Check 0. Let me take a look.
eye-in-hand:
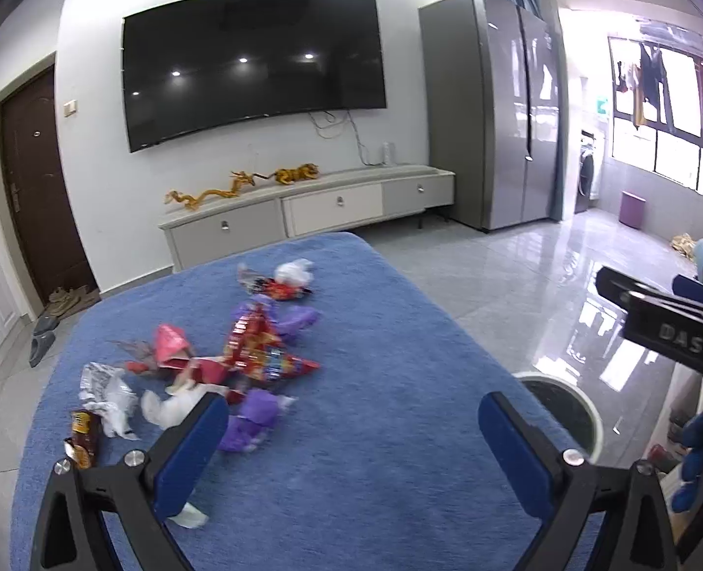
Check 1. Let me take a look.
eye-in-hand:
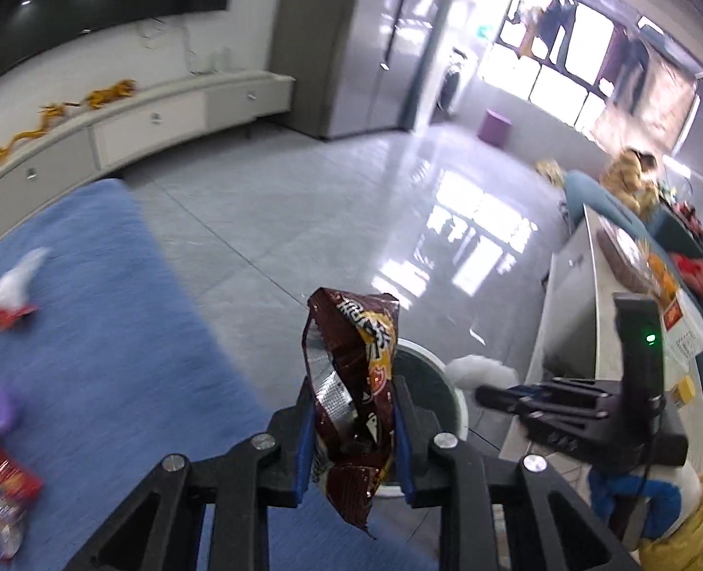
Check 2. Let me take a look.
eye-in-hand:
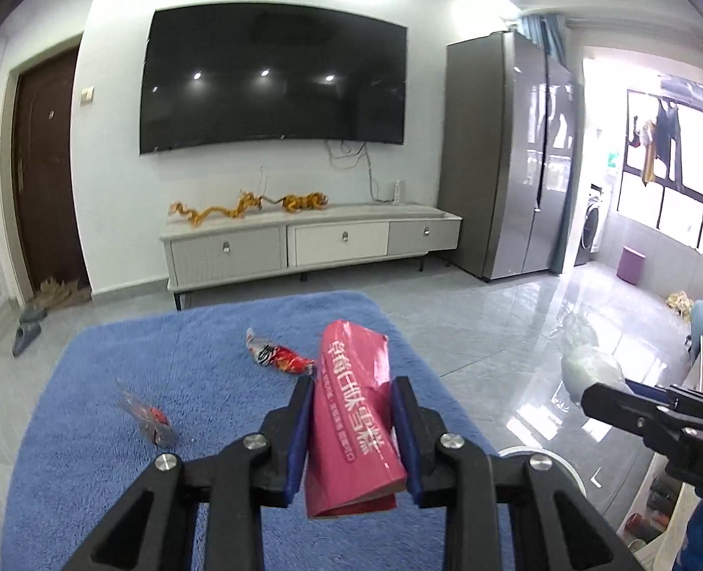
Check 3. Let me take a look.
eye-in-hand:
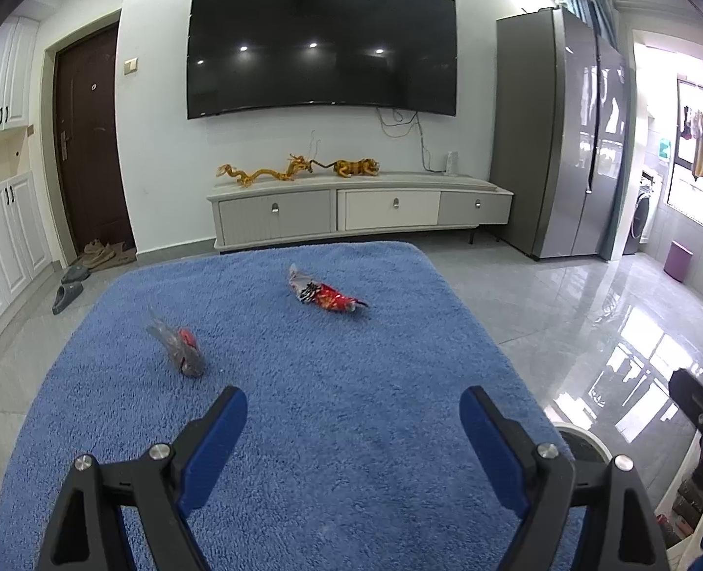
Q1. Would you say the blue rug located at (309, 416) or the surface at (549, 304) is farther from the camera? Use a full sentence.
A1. When the blue rug located at (309, 416) and the surface at (549, 304) are compared by camera distance, the farther is the surface at (549, 304).

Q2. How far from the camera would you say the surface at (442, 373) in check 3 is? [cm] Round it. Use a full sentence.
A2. The camera sees the surface at (442, 373) in check 3 at a depth of 28 cm.

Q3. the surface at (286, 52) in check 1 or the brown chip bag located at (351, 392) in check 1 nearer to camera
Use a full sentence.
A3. Between the brown chip bag located at (351, 392) in check 1 and the surface at (286, 52) in check 1, the nearer to the camera turns out to be the brown chip bag located at (351, 392) in check 1.

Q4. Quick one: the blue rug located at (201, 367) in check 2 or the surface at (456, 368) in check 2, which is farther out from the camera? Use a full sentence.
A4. Of the two, the surface at (456, 368) in check 2 and the blue rug located at (201, 367) in check 2, the farther is the surface at (456, 368) in check 2.

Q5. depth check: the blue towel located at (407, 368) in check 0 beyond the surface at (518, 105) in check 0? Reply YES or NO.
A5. NO

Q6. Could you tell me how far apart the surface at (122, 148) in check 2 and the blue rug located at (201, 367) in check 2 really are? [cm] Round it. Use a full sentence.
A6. The distance separating the surface at (122, 148) in check 2 and the blue rug located at (201, 367) in check 2 is roughly 155 cm.

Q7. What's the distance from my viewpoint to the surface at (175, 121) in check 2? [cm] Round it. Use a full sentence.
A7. In camera coordinates, the surface at (175, 121) in check 2 has a depth of 117 cm.

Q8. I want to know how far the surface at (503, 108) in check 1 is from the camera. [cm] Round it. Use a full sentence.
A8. The distance from the camera to the surface at (503, 108) in check 1 is 271 cm.

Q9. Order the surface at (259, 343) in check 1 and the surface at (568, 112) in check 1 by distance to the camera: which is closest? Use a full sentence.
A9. Between the surface at (259, 343) in check 1 and the surface at (568, 112) in check 1, the one closer to the camera is the surface at (259, 343) in check 1.

